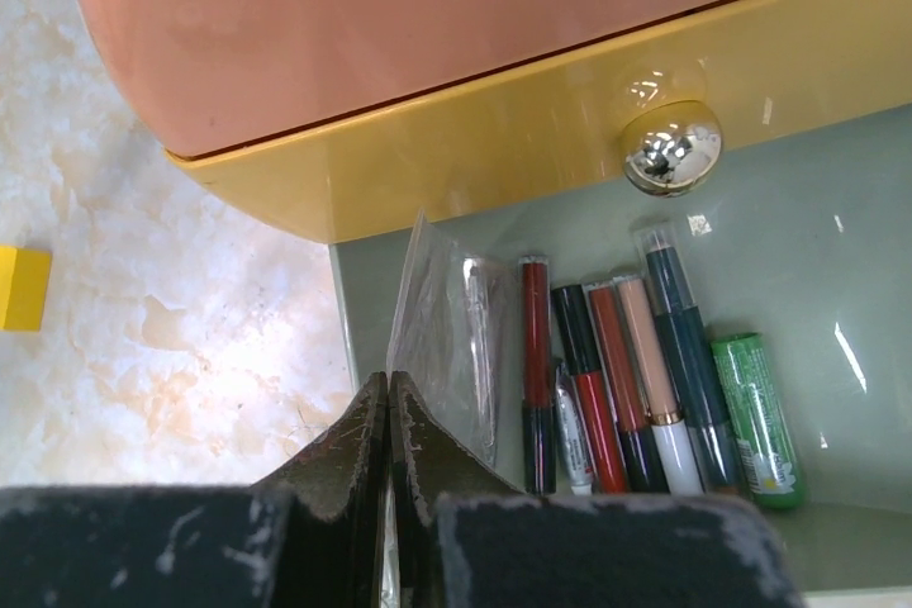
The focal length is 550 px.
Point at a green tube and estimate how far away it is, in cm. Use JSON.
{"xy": [768, 456], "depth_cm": 21.2}
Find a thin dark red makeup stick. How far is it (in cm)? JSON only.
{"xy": [540, 461], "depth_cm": 23.7}
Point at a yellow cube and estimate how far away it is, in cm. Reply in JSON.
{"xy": [10, 303], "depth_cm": 32.1}
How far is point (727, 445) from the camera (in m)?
0.221
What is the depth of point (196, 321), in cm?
31.5
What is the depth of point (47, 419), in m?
0.336
